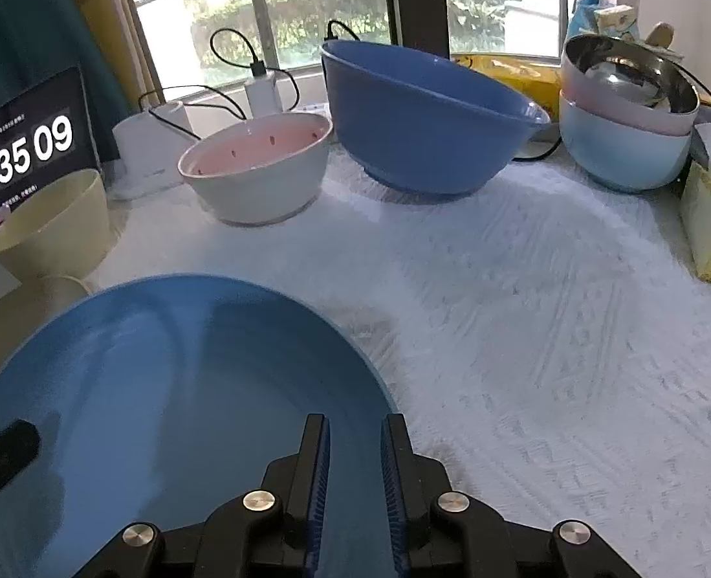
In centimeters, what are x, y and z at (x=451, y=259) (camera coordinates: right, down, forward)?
(5.7, -1.8, 23.2)

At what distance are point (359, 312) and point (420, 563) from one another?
0.507 feet

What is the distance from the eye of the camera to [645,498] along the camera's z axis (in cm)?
11.1

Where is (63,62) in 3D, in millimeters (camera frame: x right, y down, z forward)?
(-359, -293, 336)

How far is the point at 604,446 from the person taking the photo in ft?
0.435

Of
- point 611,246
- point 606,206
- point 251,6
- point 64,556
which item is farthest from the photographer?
point 251,6

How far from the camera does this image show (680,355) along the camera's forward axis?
154mm

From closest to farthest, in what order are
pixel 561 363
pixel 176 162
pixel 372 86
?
pixel 561 363 → pixel 372 86 → pixel 176 162

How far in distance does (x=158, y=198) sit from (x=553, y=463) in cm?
39.2

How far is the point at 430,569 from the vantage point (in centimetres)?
5.9

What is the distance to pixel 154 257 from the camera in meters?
0.280

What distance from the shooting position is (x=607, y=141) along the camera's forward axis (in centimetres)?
23.2

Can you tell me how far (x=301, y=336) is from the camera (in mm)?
145

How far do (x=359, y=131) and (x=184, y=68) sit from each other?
1942 mm

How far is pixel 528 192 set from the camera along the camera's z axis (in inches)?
10.95

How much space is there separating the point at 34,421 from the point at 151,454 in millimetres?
62

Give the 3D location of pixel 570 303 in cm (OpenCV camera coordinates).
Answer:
(11.6, 0.6, 19.3)

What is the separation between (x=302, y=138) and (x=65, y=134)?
0.317 meters

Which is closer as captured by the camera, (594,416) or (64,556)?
(64,556)

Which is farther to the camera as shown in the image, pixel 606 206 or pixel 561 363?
pixel 606 206

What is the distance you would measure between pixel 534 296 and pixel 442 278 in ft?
0.172

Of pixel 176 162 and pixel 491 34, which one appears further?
pixel 491 34

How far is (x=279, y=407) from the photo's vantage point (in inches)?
5.43
